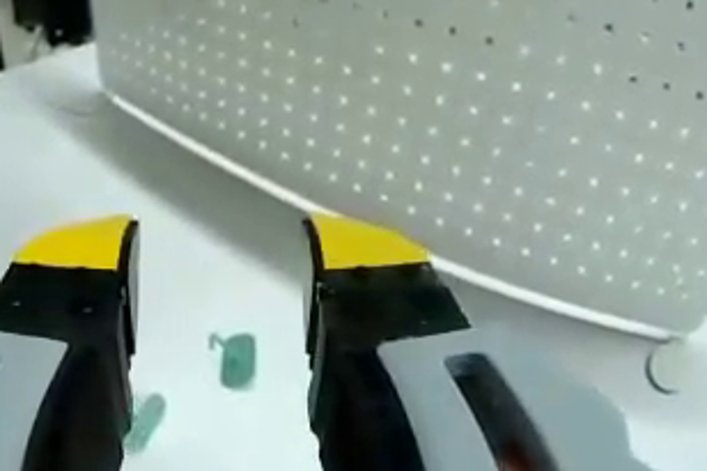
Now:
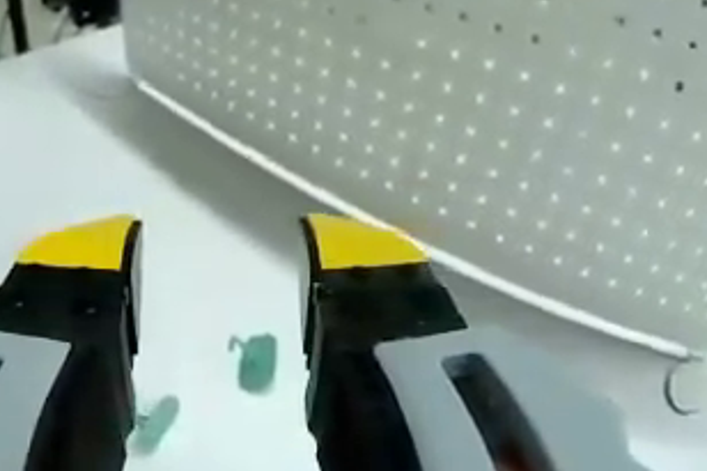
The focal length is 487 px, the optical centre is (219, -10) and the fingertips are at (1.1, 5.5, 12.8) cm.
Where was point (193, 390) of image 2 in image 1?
[176, 388]
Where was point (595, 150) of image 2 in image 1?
[555, 144]
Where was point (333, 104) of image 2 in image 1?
[300, 111]
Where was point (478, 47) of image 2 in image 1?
[435, 50]
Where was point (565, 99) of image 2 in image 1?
[522, 96]
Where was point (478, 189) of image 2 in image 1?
[443, 187]
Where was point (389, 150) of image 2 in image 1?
[355, 153]
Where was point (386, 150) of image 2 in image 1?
[353, 153]
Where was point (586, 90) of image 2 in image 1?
[542, 87]
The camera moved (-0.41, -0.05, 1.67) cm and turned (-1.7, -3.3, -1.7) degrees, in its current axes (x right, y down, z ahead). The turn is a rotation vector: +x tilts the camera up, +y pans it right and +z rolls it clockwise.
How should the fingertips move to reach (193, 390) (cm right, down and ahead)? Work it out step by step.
In image 1: (176, 388)
Lens distortion: large, but it mostly cancels out here
Corrected for the turn = (176, 388) rotated by (1.7, 3.3, 1.7) degrees = (194, 362)
Disparity in y = 362 - 390 = -28 px
Pixels from centre = 362 - (-10) = 372 px
Depth = (focal length × move down - pixels from centre × move ahead) / disparity = (487 × (-0.05) - 372 × 1.67) / (-28) = (-24.35 - 621.24) / (-28) = -645.59 / (-28) = 23.1 cm
Right of the camera ≈ -1.6 cm
Down from the camera ≈ 25.3 cm
Offset = (right, down, depth) - fingertips = (-1.6, 25.3, 23.1) - (1.1, 5.5, 12.8) = (-2.7, 19.8, 10.3) cm
Is that point where the fingertips would close? no
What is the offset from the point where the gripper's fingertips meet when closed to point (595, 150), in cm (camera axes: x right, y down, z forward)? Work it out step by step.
In image 1: (555, 144)
Lens distortion: too large to triangulate
Estimated depth ≈ 22.3 cm
Right of the camera ≈ 23.4 cm
Down from the camera ≈ 9.9 cm
Offset = (right, down, depth) - fingertips = (23.4, 9.9, 22.3) - (1.1, 5.5, 12.8) = (22.3, 4.4, 9.5) cm
Is that point where the fingertips would close? no
